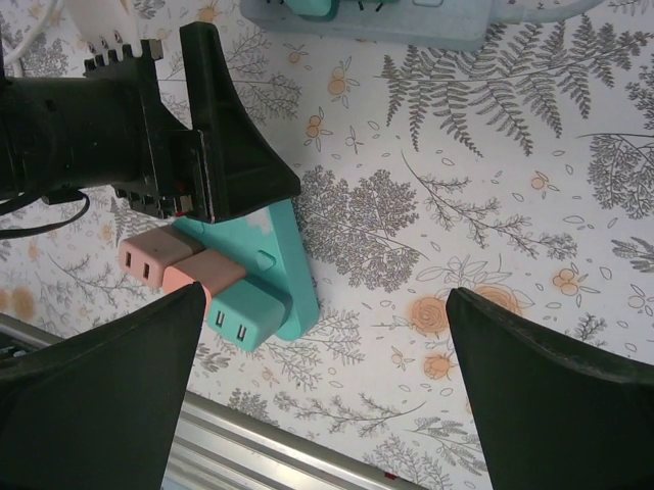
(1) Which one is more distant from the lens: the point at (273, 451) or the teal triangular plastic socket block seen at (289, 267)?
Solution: point at (273, 451)
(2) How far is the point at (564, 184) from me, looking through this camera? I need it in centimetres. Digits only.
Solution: 25.4
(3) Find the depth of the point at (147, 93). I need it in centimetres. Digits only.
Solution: 20.0
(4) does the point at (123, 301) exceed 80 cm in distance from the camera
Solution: no
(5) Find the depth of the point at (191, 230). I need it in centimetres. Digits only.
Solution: 31.5
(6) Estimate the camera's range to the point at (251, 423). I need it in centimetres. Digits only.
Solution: 36.4
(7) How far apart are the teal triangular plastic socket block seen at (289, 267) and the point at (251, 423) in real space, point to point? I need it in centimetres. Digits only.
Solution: 16.8
